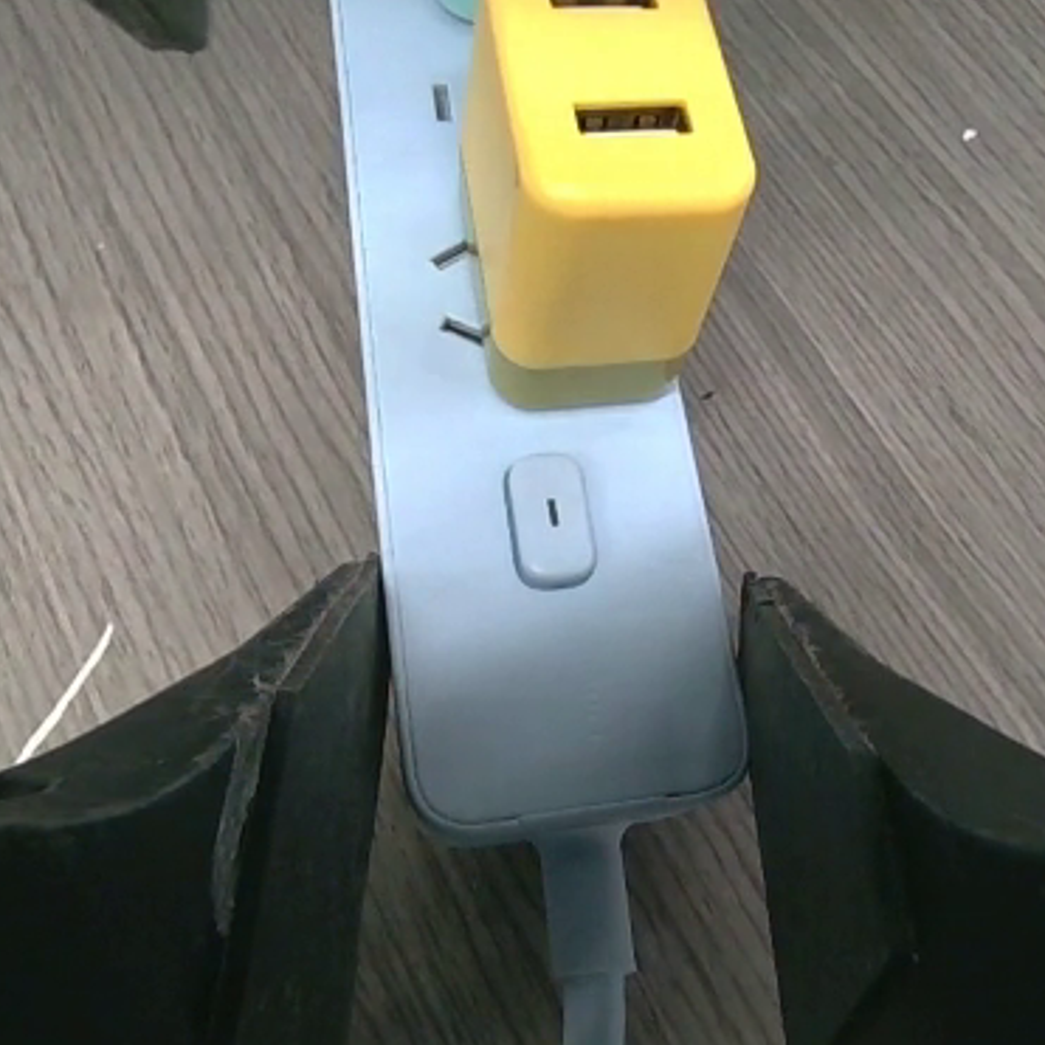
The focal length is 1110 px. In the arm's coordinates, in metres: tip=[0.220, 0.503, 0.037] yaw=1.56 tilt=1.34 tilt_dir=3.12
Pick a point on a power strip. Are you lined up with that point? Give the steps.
Power strip: at (564, 671)
Going straight down, the gripper lands at: (569, 607)
Offset right in the picture ≈ -0.001 m
Offset up in the picture ≈ -0.012 m
Picture right, in the arm's axes = (cos(yaw), sin(yaw)) = (cos(1.56), sin(1.56)) = (0.011, 1.000)
Picture up, in the arm's axes = (-sin(yaw), cos(yaw)) = (-1.000, 0.011)
Move = offset right × picture right + offset up × picture up = -0.001 × (0.011, 1.000) + (-0.012) × (-1.000, 0.011) = (0.012, -0.001) m
Target = tip + move = (0.220, 0.503) + (0.012, -0.001) = (0.232, 0.502) m
Length of the move = √(0.012² + (-0.001)²) = 0.012 m
Lined up (within 0.02 m)? 0.012 < 0.02, so yes
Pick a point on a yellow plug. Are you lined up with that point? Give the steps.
Yellow plug: at (607, 164)
Going straight down, the gripper lands at: (569, 607)
Offset right in the picture ≈ 0.001 m
Offset up in the picture ≈ 0.028 m
Picture right, in the arm's axes = (cos(yaw), sin(yaw)) = (cos(1.56), sin(1.56)) = (0.011, 1.000)
Picture up, in the arm's axes = (-sin(yaw), cos(yaw)) = (-1.000, 0.011)
Move = offset right × picture right + offset up × picture up = 0.001 × (0.011, 1.000) + 0.028 × (-1.000, 0.011) = (-0.028, 0.001) m
Target = tip + move = (0.220, 0.503) + (-0.028, 0.001) = (0.192, 0.504) m
Length of the move = √((-0.028)² + 0.001²) = 0.028 m
Lined up (within 0.02 m)? 0.028 ≥ 0.02, so no
